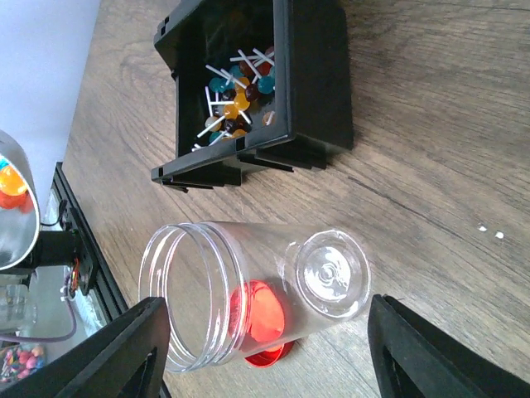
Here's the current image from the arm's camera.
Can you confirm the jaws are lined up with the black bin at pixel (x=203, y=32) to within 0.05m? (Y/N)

N

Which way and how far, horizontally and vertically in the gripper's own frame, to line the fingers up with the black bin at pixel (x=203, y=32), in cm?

left by 5.1cm and up by 8.3cm

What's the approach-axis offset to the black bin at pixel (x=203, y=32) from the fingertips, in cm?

approx. 20.6cm

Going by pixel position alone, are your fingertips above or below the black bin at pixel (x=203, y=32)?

below

